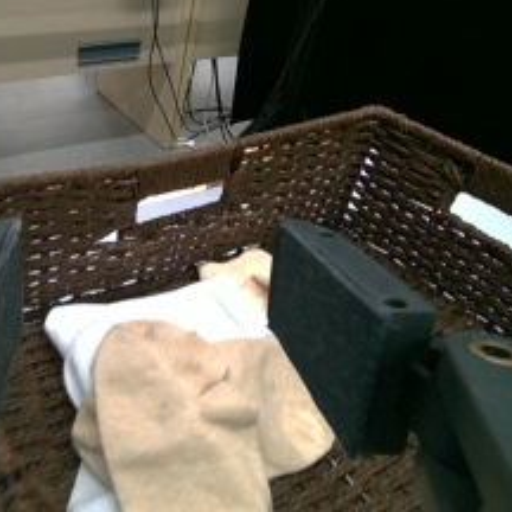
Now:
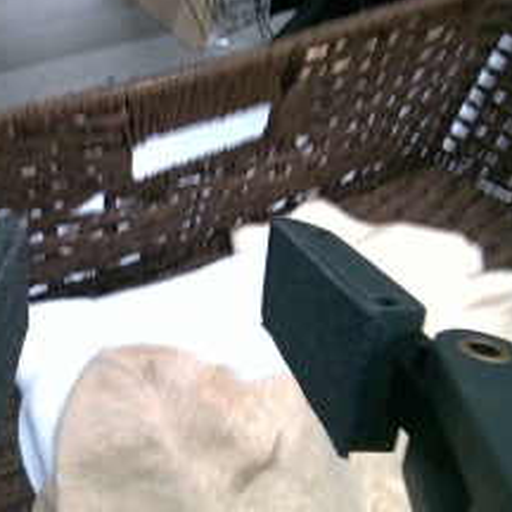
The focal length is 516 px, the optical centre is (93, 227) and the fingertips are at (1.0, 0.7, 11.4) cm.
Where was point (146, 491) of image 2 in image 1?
[150, 392]
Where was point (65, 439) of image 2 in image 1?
[98, 368]
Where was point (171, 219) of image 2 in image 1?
[159, 252]
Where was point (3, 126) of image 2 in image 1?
[66, 181]
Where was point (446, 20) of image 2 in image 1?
[332, 135]
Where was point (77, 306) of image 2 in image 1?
[95, 308]
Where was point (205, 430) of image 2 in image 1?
[184, 361]
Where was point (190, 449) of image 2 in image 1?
[176, 370]
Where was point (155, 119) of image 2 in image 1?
[152, 184]
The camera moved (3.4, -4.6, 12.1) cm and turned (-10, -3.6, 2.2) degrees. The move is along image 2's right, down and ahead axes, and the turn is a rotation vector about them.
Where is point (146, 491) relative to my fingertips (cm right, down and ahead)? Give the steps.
In image 1: (150, 392)
Lens distortion: small
Corrected for the turn = (150, 392) rotated by (10, 3.6, -2.2) degrees = (185, 295)
Disparity in y = 295 - 491 = -196 px
Pixels from centre = 295 - 227 = 68 px
Depth = (focal length · move down - pixels from centre · move ahead) / disparity = (516 · (-4.6) - 68 · 12.1) / (-196) = (-2373.6 - 822.8) / (-196) = -3196.4 / (-196) = 16.3 cm
Right of the camera = (x - centre x) · depth / focal length = (146 - 93) · 16.3 / 516 = 1.7 cm
Down from the camera = (y - centre y) · depth / focal length = (491 - 227) · 16.3 / 516 = 8.3 cm
From the fingertips = (right, down, depth) - fingertips = (1.7, 8.3, 16.3) - (1.0, 0.7, 11.4) = (0.7, 7.6, 4.9) cm
Between the fingers? no
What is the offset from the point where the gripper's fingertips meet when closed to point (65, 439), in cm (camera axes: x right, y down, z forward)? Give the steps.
In image 1: (98, 368)
Lens distortion: small
Corrected for the turn = (98, 368) rotated by (10, 3.6, -2.2) degrees = (133, 274)
Disparity in y = 274 - 439 = -165 px
Pixels from centre = 274 - 227 = 47 px
Depth = (focal length · move down - pixels from centre · move ahead) / disparity = (516 · (-4.6) - 47 · 12.1) / (-165) = (-2373.6 - 568.7) / (-165) = -2942.3 / (-165) = 17.8 cm
Right of the camera = (x - centre x) · depth / focal length = (65 - 93) · 17.8 / 516 = -1.0 cm
Down from the camera = (y - centre y) · depth / focal length = (439 - 227) · 17.8 / 516 = 7.3 cm
From the fingertips = (right, down, depth) - fingertips = (-1.0, 7.3, 17.8) - (1.0, 0.7, 11.4) = (-2.0, 6.6, 6.4) cm
Between the fingers? no
